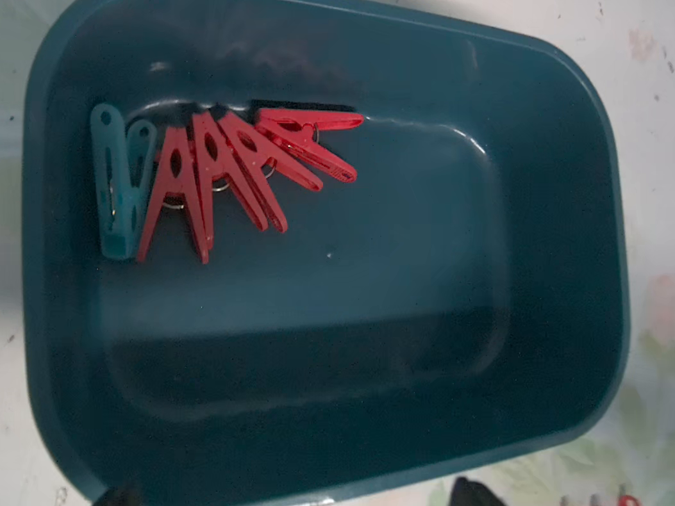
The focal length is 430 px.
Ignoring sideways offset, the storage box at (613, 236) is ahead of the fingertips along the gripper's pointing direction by 0.122 meters.
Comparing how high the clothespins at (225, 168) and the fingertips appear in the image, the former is higher.
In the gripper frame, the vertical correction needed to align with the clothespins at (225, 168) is 0.027 meters up.
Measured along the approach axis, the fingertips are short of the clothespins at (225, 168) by 0.125 meters.
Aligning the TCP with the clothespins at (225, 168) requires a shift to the left.
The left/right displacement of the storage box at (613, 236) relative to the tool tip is 0.152 meters to the right.
